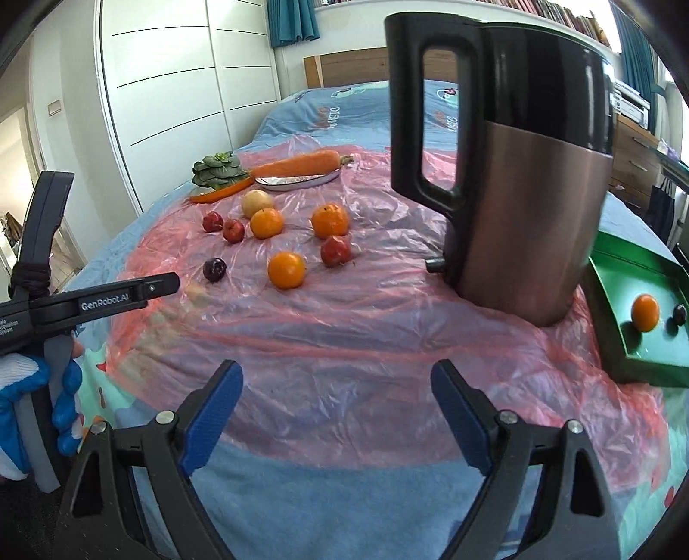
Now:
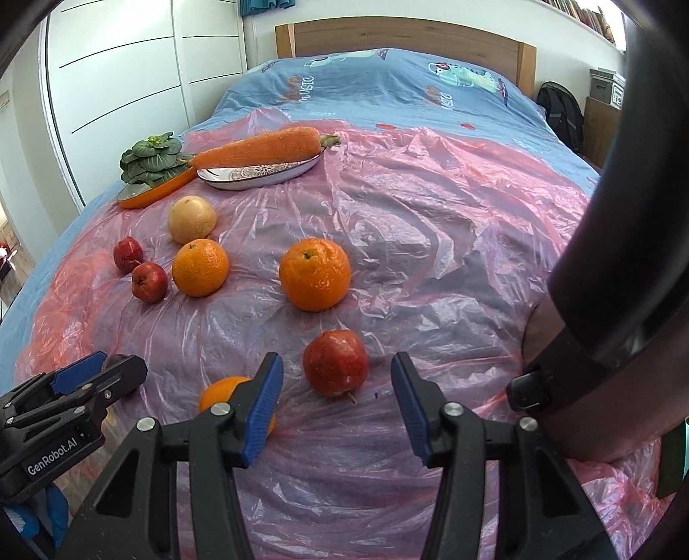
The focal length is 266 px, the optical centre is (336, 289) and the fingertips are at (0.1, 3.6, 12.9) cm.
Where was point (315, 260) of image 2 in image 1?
[329, 210]
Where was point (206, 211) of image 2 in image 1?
[267, 199]
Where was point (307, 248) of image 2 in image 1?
[325, 206]
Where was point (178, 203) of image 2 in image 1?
[249, 193]
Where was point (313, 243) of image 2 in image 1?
[329, 205]
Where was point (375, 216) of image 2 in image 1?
[366, 198]
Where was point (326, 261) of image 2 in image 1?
[334, 211]
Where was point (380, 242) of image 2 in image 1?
[365, 209]
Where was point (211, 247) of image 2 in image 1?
[274, 211]
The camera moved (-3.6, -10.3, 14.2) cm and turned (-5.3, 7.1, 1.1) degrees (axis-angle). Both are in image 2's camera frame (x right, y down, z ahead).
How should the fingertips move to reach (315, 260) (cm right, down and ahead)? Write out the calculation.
Match in image 1: (329, 210)
Lens distortion: small
Corrected for the turn = (329, 210) rotated by (5.3, -7.1, -1.1) degrees = (293, 182)
Disparity in y = 182 - 260 = -78 px
Pixels from centre = 182 - 289 = -107 px
Depth = (focal length * move down - pixels from centre * move ahead) / disparity = (266 * (-10.3) - (-107) * 14.2) / (-78) = (-2739.8 - (-1519.4)) / (-78) = -1220.4 / (-78) = 15.6 cm
Right of the camera = (x - centre x) * depth / focal length = (315 - 336) * 15.6 / 266 = -1.2 cm
Down from the camera = (y - centre y) * depth / focal length = (260 - 289) * 15.6 / 266 = -1.7 cm
Offset = (right, down, depth) - fingertips = (-1.2, -1.7, 15.6) - (0.1, 3.6, 12.9) = (-1.3, -5.3, 2.7) cm
If I closed now, would that point be between the fingertips? no
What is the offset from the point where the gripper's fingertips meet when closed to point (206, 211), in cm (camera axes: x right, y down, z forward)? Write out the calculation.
Match in image 1: (267, 199)
Lens distortion: large, but it has little effect on this depth
Corrected for the turn = (267, 199) rotated by (5.3, -7.1, -1.1) degrees = (225, 168)
Disparity in y = 168 - 211 = -43 px
Pixels from centre = 168 - 289 = -121 px
Depth = (focal length * move down - pixels from centre * move ahead) / disparity = (266 * (-10.3) - (-121) * 14.2) / (-43) = (-2739.8 - (-1718.2)) / (-43) = -1021.6 / (-43) = 23.8 cm
Right of the camera ~ -13.2 cm
Down from the camera ~ -7.9 cm
Offset = (right, down, depth) - fingertips = (-13.2, -7.9, 23.8) - (0.1, 3.6, 12.9) = (-13.3, -11.5, 10.9) cm
If I closed now, would that point be between the fingertips? no
